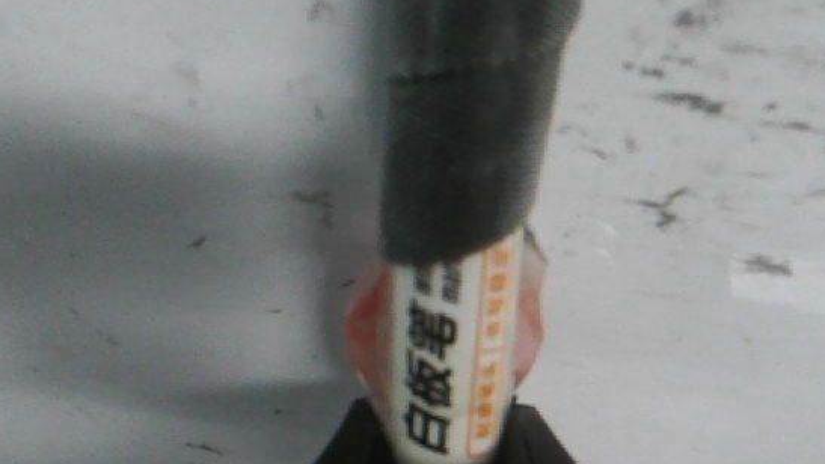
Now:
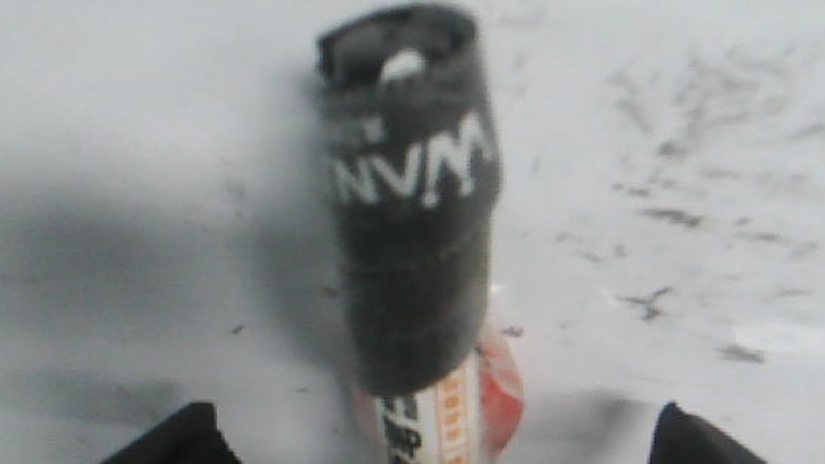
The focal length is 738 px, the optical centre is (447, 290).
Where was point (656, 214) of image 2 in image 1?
[672, 99]
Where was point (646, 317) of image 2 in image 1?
[659, 223]
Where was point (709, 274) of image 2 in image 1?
[730, 172]
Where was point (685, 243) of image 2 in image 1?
[704, 134]
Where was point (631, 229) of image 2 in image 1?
[643, 119]
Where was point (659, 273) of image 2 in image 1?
[674, 171]
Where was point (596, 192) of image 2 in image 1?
[604, 73]
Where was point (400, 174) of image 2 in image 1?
moved
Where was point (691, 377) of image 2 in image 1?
[707, 293]
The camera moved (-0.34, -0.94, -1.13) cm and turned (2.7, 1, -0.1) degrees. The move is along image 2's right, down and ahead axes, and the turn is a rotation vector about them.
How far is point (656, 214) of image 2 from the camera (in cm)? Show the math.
In image 1: (672, 99)
Lens distortion: small
Corrected for the turn = (672, 99) rotated by (-2.7, -1, 0.1) degrees = (656, 137)
Disparity in y = 137 - 214 = -77 px
Pixels from centre = 137 - 290 = -153 px
Depth = (focal length · move down - pixels from centre · move ahead) / disparity = (738 · (-0.94) - (-153) · (-1.13)) / (-77) = (-693.72 - 172.89) / (-77) = -866.61 / (-77) = 11.3 cm
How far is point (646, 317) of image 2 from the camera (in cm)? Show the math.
In image 1: (659, 223)
Lens distortion: small
Corrected for the turn = (659, 223) rotated by (-2.7, -1, 0.1) degrees = (645, 259)
Disparity in y = 259 - 317 = -58 px
Pixels from centre = 259 - 290 = -31 px
Depth = (focal length · move down - pixels from centre · move ahead) / disparity = (738 · (-0.94) - (-31) · (-1.13)) / (-58) = (-693.72 - 35.03) / (-58) = -728.75 / (-58) = 12.6 cm
